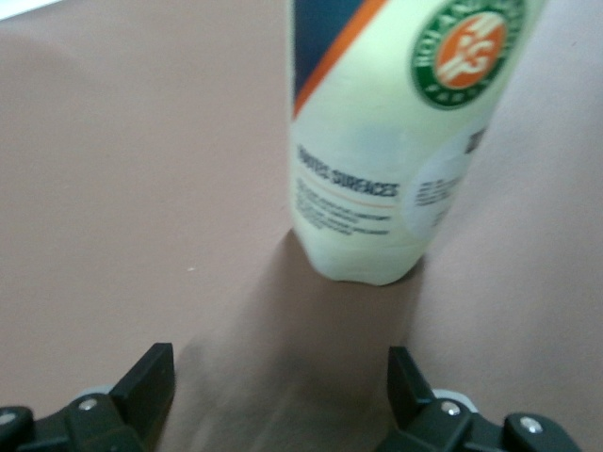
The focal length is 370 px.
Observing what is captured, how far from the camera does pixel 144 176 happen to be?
0.767 feet

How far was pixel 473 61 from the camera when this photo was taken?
0.089 m

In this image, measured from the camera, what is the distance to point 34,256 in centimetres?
19.3

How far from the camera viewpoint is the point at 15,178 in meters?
0.230

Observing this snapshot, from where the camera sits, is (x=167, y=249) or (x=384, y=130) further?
(x=167, y=249)

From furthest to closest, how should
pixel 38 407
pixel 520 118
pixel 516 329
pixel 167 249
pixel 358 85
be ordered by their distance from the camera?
pixel 520 118
pixel 167 249
pixel 516 329
pixel 38 407
pixel 358 85

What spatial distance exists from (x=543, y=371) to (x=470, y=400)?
3.8 centimetres

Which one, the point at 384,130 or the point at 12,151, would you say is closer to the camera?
the point at 384,130

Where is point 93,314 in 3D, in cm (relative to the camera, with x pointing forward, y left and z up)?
(17.3, 10.1, -4.1)

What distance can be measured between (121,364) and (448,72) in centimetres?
16.8

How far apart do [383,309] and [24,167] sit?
244 mm

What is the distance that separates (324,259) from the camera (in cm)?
17.3

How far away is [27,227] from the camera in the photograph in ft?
0.674

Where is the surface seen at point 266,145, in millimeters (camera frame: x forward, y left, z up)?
(256, 27, 59)

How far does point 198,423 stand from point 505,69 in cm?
16.2

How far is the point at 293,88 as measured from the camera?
124 millimetres

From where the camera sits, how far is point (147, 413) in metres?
0.126
